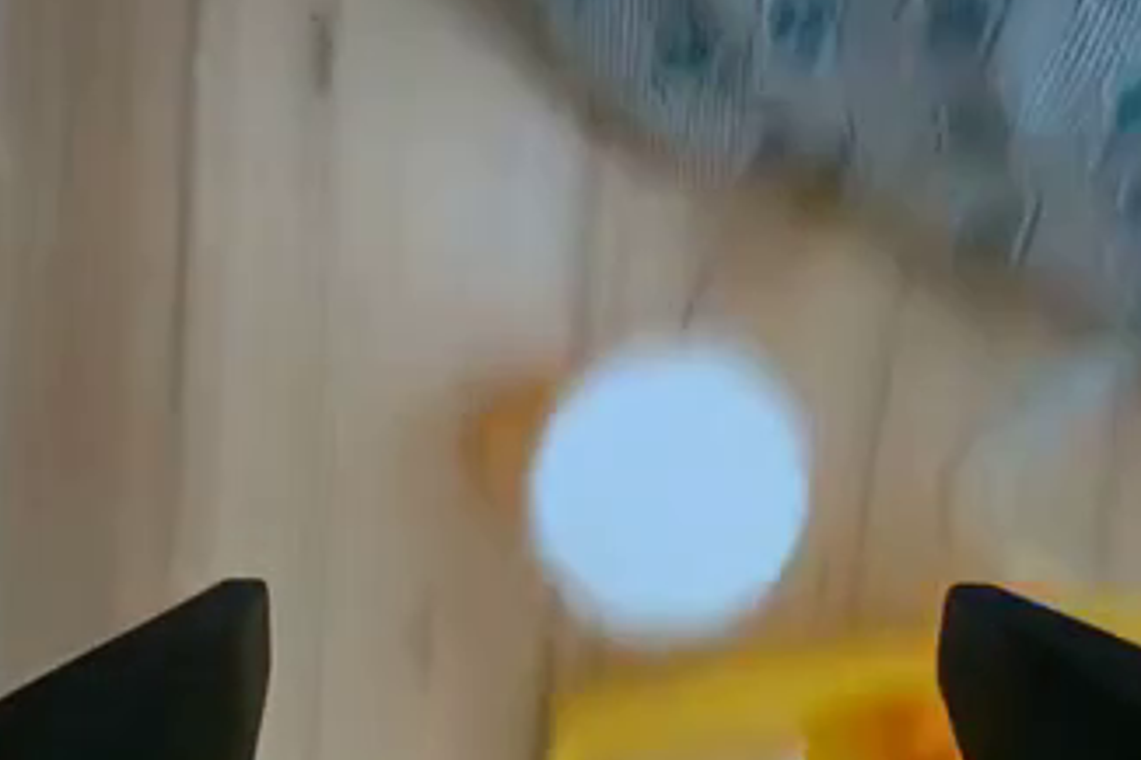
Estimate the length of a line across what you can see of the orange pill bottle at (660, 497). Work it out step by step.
Real size ≈ 4.6 cm
Edges: (526, 542), (805, 449)
Size in pixels = √((805 − 526)² + (542 − 449)²) = 294 px
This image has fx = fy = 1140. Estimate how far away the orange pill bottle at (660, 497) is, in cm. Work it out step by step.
Depth = focal length × real size ÷ size in pixels = 1140 × 4.6 ÷ 294 = 17.8 cm
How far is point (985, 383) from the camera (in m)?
0.257
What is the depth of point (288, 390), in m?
0.225
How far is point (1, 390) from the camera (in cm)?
21.4
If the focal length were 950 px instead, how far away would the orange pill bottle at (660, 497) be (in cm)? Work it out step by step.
Depth = focal length × real size ÷ size in pixels = 950 × 4.6 ÷ 294 = 14.9 cm
